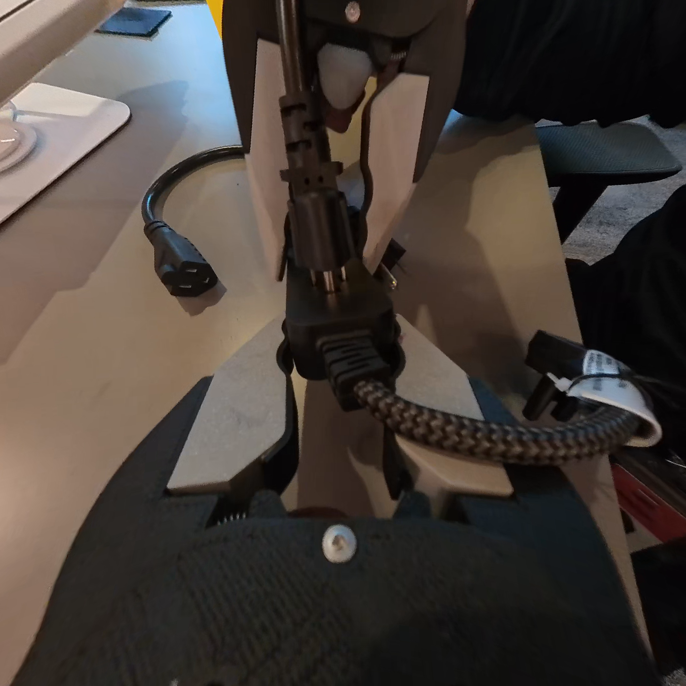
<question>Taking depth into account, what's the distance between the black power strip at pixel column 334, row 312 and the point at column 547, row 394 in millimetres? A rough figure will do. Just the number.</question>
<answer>114</answer>
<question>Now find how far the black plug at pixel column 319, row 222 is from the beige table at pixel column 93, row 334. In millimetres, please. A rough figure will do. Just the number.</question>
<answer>183</answer>
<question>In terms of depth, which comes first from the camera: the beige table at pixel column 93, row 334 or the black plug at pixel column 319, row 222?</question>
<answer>black plug</answer>
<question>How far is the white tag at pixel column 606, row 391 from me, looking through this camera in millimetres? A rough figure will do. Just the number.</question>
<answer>86</answer>
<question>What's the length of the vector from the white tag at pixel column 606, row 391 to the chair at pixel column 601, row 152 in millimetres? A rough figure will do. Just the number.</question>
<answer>413</answer>
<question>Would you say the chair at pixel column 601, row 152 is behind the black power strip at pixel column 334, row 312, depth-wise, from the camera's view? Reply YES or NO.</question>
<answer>YES</answer>
